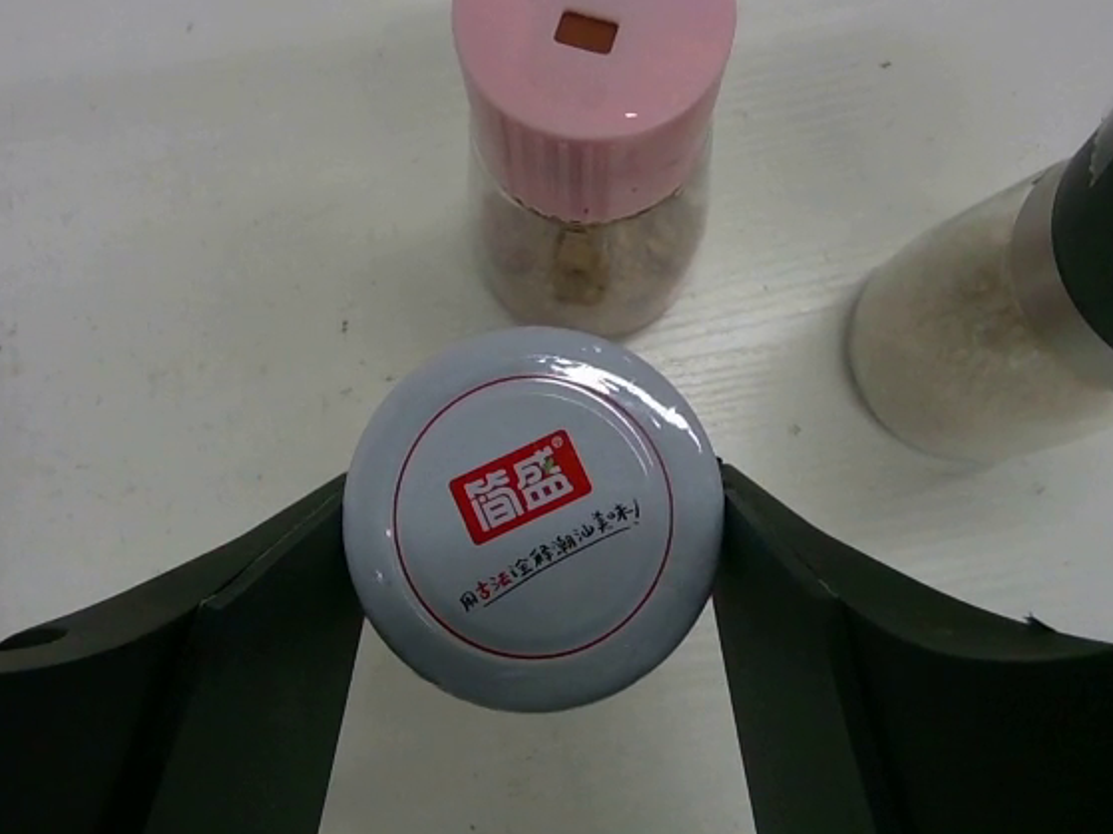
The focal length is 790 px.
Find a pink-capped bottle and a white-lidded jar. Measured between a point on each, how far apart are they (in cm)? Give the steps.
Pink-capped bottle: pixel (594, 10), depth ~ 12.6 cm
White-lidded jar: pixel (532, 486), depth ~ 11.7 cm
Gap in the image plane ~ 7.6 cm
Depth gap = 12.6 - 11.7 = 0.9 cm
Distance = sqrt(gap in the image plane**2 + depth gap**2) = sqrt(7.6**2 + 0.9**2) = 7.7 cm
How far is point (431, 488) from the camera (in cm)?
11.8
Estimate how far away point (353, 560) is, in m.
0.118
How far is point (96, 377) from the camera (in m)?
0.226
